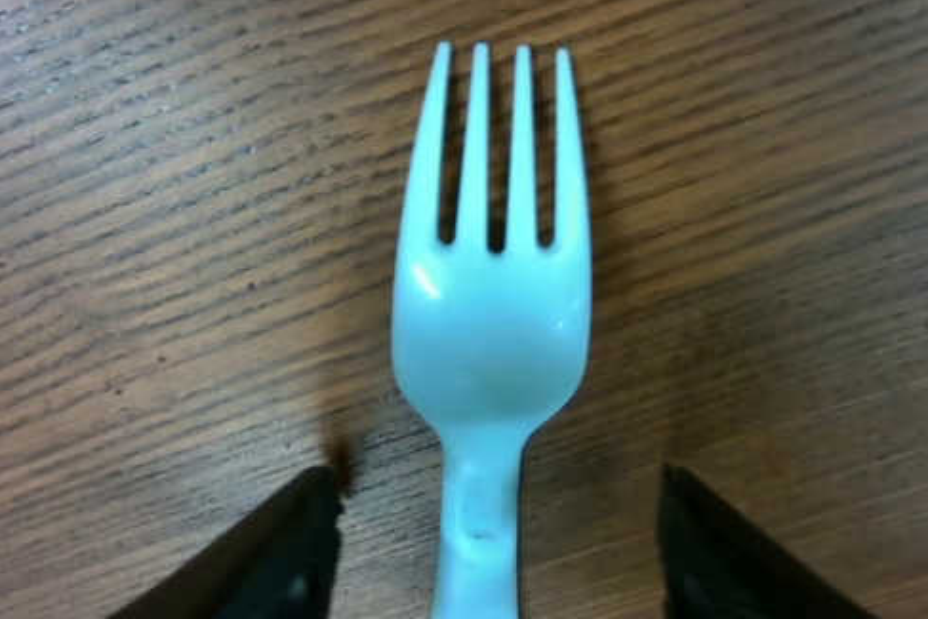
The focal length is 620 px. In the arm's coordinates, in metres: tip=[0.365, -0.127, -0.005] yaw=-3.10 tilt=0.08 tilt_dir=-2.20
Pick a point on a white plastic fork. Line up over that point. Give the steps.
White plastic fork: pixel (490, 311)
Going straight down, the gripper lands at: (495, 486)
Error right in the picture: about -0.002 m
Error up in the picture: about 0.033 m
Picture right, in the arm's axes = (cos(yaw), sin(yaw)) = (cos(-3.10), sin(-3.10)) = (-0.999, -0.042)
Picture up, in the arm's axes = (-sin(yaw), cos(yaw)) = (0.042, -0.999)
Move = error right * picture right + error up * picture up = -0.002 * (-0.999, -0.042) + 0.033 * (0.042, -0.999) = (0.003, -0.033) m
Target = tip + move = (0.365, -0.127) + (0.003, -0.033) = (0.368, -0.160) m
Distance to move = sqrt(0.003^2 + (-0.033)^2) = 0.033 m
Lined up before moving (within 0.02 m)? 0.033 >= 0.02, so no
